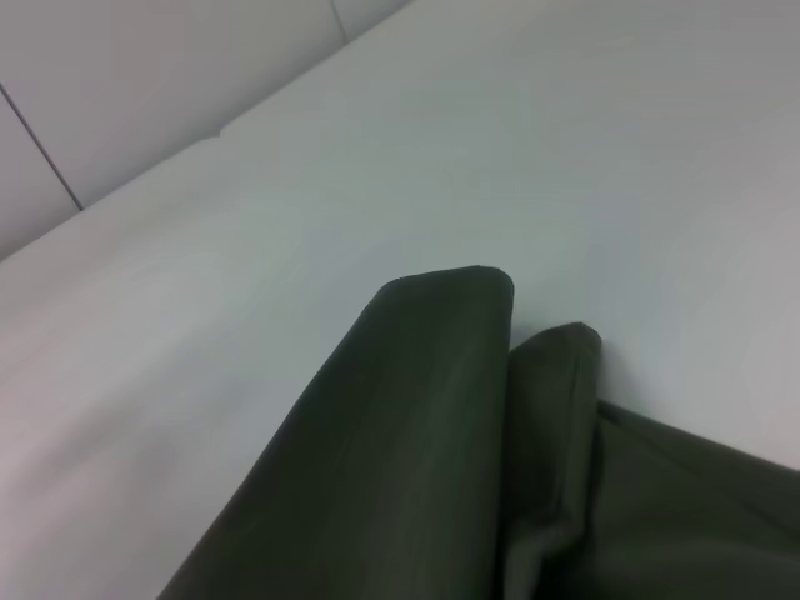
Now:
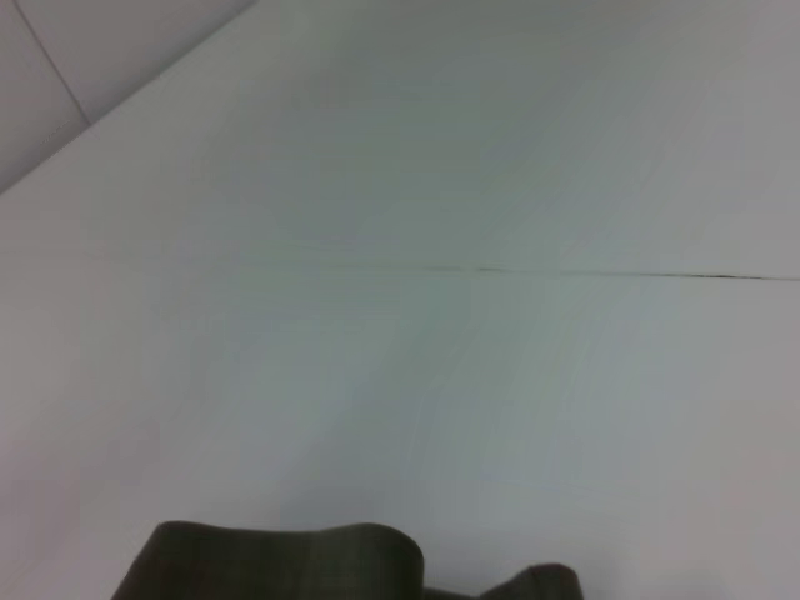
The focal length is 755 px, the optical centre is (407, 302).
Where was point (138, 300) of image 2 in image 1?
[391, 195]
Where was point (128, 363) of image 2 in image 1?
[382, 244]
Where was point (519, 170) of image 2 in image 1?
[777, 109]
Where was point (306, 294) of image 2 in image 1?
[546, 204]
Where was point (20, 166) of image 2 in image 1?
[287, 74]
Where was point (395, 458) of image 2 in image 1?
[624, 347]
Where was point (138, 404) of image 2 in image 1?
[391, 277]
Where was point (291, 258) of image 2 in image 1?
[534, 172]
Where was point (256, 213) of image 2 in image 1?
[501, 130]
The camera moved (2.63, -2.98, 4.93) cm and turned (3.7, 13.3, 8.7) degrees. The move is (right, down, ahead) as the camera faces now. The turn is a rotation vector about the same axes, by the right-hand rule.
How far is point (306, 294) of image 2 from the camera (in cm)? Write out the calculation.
In image 1: (546, 204)
Lens distortion: small
With the camera's turn undone = (546, 204) rotated by (-3.7, -13.3, -8.7) degrees = (357, 248)
Disparity in x = 357 − 306 = 51 px
Pixels from centre = 357 − 407 = -50 px
Depth = (focal length × move right − pixels from centre × move ahead) ÷ disparity = (755 × 2.63 − (-50) × 4.93) ÷ 51 = (1985.65 − (-246.5)) ÷ 51 = 2232.15 ÷ 51 = 43.8 cm
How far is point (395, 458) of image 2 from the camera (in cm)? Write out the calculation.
In image 1: (624, 347)
Lens distortion: small
With the camera's turn undone = (624, 347) rotated by (-3.7, -13.3, -8.7) degrees = (452, 374)
Disparity in y = 374 − 458 = -84 px
Pixels from centre = 374 − 302 = 72 px
Depth = (focal length × move down − pixels from centre × move ahead) ÷ disparity = (755 × (-2.98) − 72 × 4.93) ÷ (-84) = (-2249.9 − 354.96) ÷ (-84) = -2604.86 ÷ (-84) = 31.0 cm
